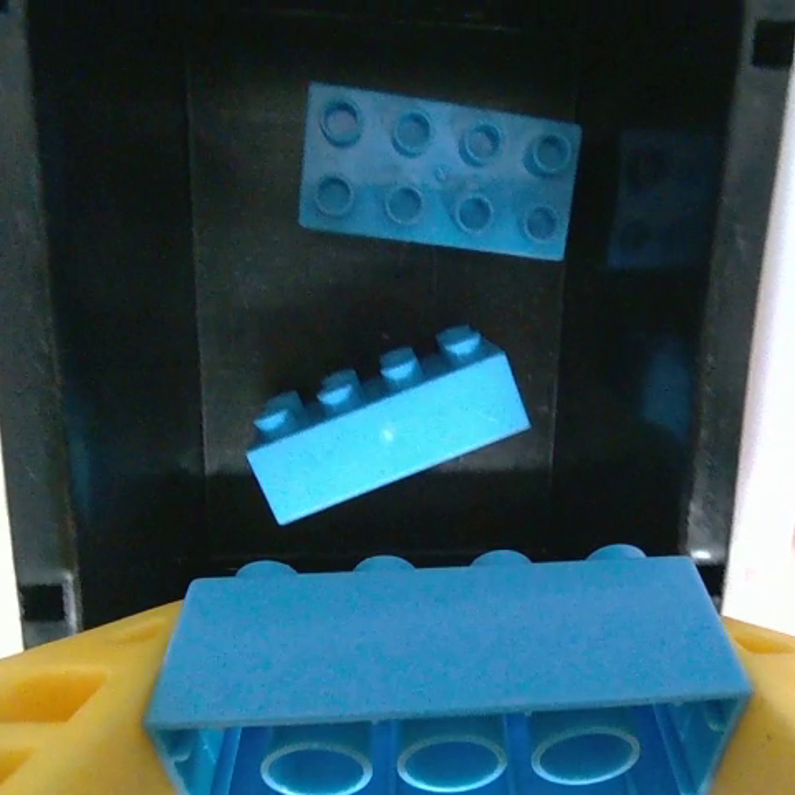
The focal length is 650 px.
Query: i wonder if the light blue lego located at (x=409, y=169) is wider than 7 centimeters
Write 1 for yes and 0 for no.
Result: 0
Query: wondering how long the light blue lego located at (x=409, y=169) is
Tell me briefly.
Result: About 6.2 centimeters.
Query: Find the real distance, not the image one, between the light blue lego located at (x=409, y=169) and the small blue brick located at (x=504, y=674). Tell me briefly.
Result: Best guess: 11.4 centimeters.
